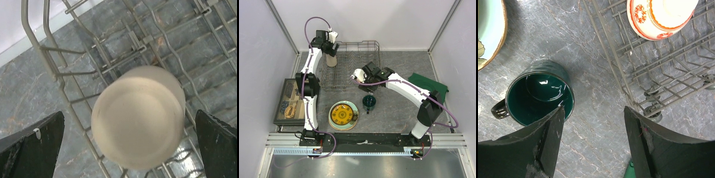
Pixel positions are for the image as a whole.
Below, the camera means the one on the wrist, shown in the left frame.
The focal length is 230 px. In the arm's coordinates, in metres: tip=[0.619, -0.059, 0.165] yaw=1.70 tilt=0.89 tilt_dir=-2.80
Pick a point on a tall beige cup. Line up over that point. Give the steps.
Tall beige cup: pixel (137, 117)
Where the gripper would land: (129, 116)
Gap right in the image ≈ 0.006 m
Gap up in the image ≈ -0.001 m
Image right, in the arm's axes = (cos(yaw), sin(yaw)) = (cos(1.70), sin(1.70)) = (-0.129, 0.992)
Image up, in the arm's axes = (-sin(yaw), cos(yaw)) = (-0.992, -0.129)
Move = gap right × image right + gap up × image up = 0.006 × (-0.129, 0.992) + (-0.001) × (-0.992, -0.129) = (0.000, 0.006) m
New position = tip + move = (0.619, -0.059) + (0.000, 0.006) = (0.619, -0.053) m
Distance to move = √(0.000² + 0.006²) = 0.006 m
Already lined up (within 0.02 m)? 0.006 < 0.02, so yes
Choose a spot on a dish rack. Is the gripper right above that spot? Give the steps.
Dish rack: pixel (25, 9)
Where the gripper would land: (129, 116)
Gap right in the image ≈ -0.109 m
Gap up in the image ≈ 0.091 m
Image right, in the arm's axes = (cos(yaw), sin(yaw)) = (cos(1.70), sin(1.70)) = (-0.129, 0.992)
Image up, in the arm's axes = (-sin(yaw), cos(yaw)) = (-0.992, -0.129)
Move = gap right × image right + gap up × image up = -0.109 × (-0.129, 0.992) + 0.091 × (-0.992, -0.129) = (-0.076, -0.120) m
New position = tip + move = (0.619, -0.059) + (-0.076, -0.120) = (0.543, -0.179) m
Distance to move = √((-0.076)² + (-0.120)²) = 0.142 m
Lined up (within 0.02 m)? 0.142 ≥ 0.02, so no
